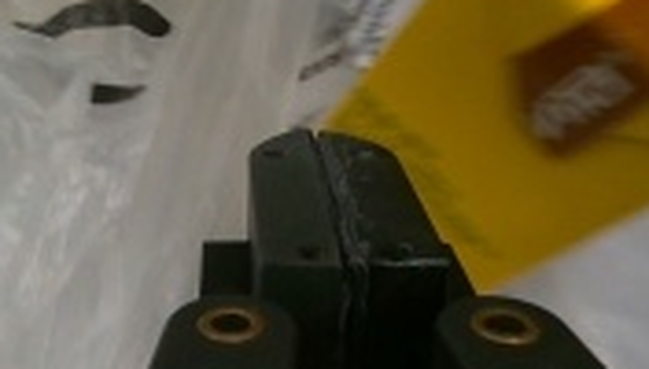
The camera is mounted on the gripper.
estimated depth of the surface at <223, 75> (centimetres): 19
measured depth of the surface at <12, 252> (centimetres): 16
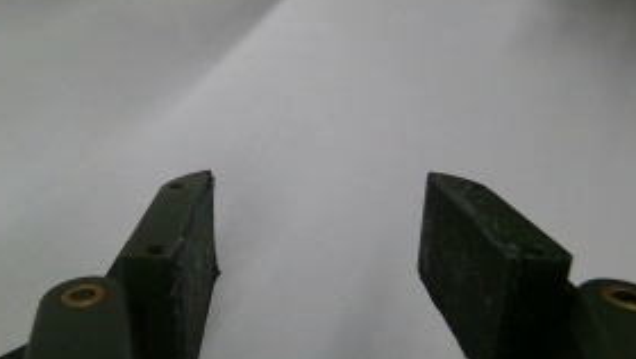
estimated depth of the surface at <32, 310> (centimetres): 11
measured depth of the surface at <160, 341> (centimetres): 7
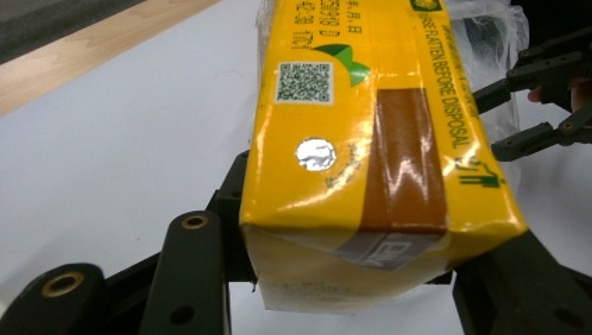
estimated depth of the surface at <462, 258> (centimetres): 7
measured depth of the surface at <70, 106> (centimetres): 26
